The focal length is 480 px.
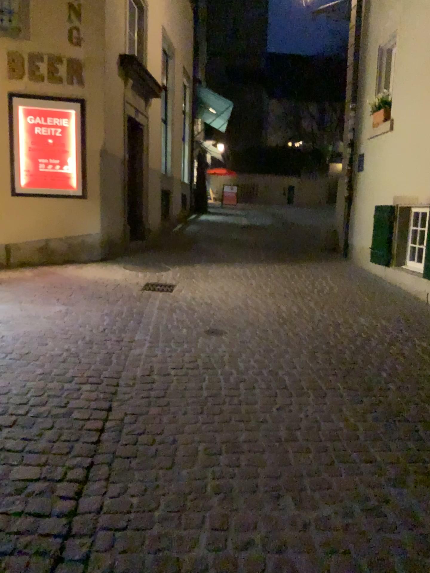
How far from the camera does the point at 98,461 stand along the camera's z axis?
218cm

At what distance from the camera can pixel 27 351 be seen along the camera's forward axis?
11.1ft

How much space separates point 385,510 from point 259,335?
2.16 m

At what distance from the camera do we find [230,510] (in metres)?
1.88

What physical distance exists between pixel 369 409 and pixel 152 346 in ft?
5.45

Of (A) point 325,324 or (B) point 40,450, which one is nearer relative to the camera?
(B) point 40,450

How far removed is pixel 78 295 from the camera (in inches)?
195

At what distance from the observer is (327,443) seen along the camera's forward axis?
2.37 m

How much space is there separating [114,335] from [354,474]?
2.28 m

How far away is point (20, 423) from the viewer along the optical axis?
244 cm

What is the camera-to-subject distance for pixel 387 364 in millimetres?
3430

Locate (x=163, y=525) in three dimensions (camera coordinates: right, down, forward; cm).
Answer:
(-19, 92, 179)

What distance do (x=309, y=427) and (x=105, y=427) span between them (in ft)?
3.50

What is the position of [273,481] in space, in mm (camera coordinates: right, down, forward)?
(255, 868, 2064)

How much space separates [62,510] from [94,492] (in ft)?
0.49

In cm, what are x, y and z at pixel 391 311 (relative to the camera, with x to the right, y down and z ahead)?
(181, 31, 486)

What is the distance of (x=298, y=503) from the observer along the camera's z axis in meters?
1.92

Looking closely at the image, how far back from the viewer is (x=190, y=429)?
8.16 ft

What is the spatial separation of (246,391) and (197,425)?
0.51 metres
